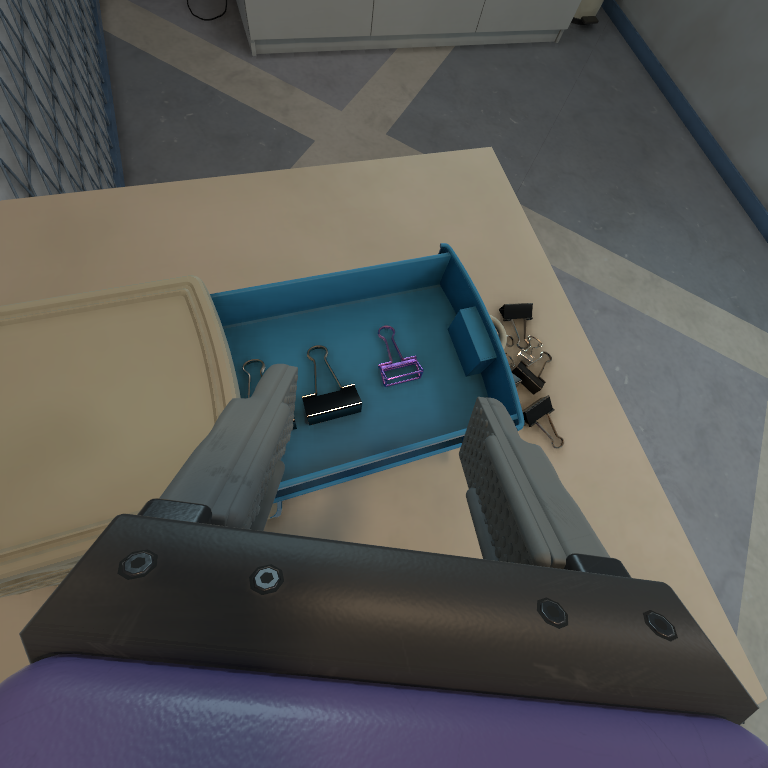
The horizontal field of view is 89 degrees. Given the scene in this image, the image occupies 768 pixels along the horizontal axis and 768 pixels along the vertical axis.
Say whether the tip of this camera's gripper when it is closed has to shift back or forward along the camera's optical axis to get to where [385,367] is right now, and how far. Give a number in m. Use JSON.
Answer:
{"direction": "forward", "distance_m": 0.159}

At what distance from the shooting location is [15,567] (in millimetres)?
194

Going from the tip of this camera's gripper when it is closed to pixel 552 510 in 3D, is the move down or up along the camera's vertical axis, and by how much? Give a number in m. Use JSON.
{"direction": "down", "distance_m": 0.020}

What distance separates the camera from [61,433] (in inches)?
8.62

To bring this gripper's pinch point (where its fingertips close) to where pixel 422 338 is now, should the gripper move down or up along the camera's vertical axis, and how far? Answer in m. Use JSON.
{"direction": "up", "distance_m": 0.050}

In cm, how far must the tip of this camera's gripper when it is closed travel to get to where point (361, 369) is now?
16.6

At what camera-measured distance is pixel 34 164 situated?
0.84 meters

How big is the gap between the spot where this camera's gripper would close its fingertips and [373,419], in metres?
0.15

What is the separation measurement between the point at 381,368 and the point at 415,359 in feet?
0.10

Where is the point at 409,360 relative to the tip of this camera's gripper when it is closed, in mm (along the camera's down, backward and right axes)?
(-30, -165, 21)

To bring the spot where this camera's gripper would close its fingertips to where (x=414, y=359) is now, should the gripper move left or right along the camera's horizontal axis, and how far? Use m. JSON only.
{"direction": "right", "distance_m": 0.025}

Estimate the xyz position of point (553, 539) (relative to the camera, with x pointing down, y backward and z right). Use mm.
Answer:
(35, -88, 38)

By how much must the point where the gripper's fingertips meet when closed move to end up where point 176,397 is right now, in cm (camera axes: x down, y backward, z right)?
(-0.3, -8.1, -12.4)

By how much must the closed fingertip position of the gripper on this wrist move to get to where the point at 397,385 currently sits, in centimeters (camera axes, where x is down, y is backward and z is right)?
(-1.0, -16.3, 1.1)

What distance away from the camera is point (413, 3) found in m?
1.69

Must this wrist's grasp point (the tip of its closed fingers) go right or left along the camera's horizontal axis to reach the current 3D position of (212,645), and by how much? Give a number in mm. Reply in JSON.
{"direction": "left", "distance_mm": 20}

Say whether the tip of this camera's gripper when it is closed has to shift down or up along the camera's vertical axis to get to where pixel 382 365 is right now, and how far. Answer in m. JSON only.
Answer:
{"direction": "up", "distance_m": 0.026}

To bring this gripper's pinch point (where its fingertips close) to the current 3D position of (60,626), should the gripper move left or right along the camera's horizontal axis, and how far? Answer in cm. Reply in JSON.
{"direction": "left", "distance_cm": 3.8}
